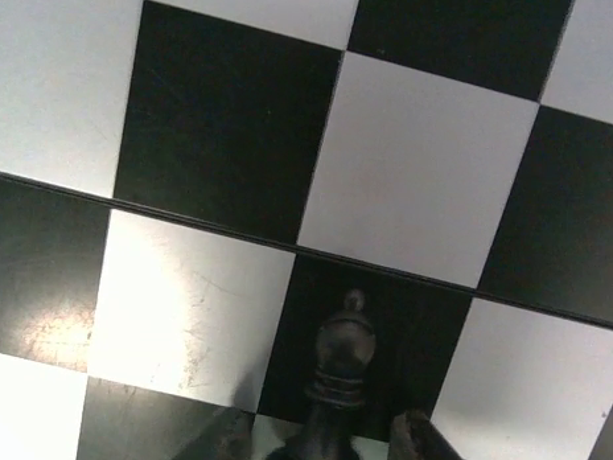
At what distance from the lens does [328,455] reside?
0.09 metres

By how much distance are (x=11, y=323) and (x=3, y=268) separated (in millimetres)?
10

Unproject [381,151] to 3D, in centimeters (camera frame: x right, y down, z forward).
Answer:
(1.2, -1.3, 8.3)

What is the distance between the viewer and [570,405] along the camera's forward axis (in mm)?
92

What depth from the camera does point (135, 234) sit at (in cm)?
8.8

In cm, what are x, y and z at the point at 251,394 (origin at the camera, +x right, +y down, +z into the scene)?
(-1.0, 3.0, 9.3)

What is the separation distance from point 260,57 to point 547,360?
0.234 ft

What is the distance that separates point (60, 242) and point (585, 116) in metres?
0.09

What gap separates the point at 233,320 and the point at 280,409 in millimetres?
19

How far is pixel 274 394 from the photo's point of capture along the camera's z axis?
93mm

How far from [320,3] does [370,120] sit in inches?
0.75

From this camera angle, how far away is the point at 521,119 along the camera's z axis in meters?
0.08

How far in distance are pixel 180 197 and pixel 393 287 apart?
0.127 feet

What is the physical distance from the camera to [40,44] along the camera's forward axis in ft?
0.27

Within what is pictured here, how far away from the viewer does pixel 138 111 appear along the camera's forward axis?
0.08 meters

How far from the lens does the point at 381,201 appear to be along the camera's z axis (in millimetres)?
85

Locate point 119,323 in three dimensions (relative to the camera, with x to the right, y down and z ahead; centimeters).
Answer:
(-3.3, 1.6, 9.1)

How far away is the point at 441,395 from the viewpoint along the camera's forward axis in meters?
0.09
